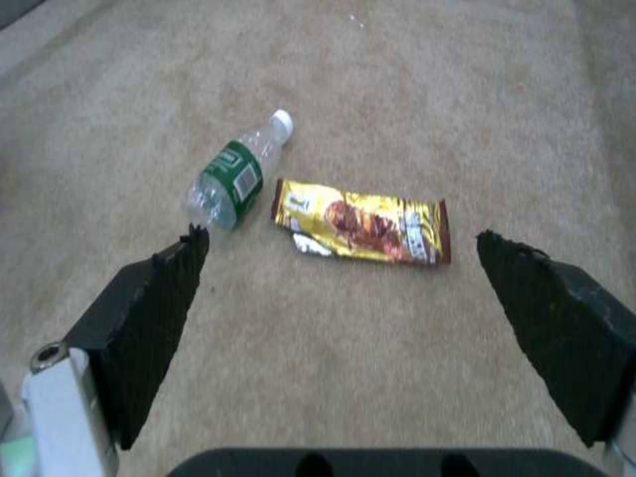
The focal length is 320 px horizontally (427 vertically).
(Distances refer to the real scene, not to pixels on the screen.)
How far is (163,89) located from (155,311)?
0.564 m

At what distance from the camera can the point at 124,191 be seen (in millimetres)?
439

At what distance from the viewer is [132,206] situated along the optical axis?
42.4cm

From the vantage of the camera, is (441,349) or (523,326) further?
(441,349)

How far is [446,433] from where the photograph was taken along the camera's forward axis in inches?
11.01

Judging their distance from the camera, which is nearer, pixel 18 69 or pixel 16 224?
pixel 16 224

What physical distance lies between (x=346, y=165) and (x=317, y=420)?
25.9cm

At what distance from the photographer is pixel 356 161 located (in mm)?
453

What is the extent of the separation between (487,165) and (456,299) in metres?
0.178

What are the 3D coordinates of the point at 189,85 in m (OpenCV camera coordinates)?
(-0.227, -0.203, 0.563)

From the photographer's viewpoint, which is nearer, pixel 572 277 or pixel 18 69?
pixel 572 277

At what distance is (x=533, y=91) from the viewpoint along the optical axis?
0.521 m

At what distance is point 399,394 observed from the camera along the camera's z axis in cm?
29.7

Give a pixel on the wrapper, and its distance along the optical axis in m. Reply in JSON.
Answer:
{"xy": [361, 223], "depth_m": 0.382}

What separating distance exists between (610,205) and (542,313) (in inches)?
16.96

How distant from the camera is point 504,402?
0.290 meters

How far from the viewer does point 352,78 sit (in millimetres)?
556

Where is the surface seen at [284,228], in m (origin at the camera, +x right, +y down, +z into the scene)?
(-0.042, -0.010, 0.397)
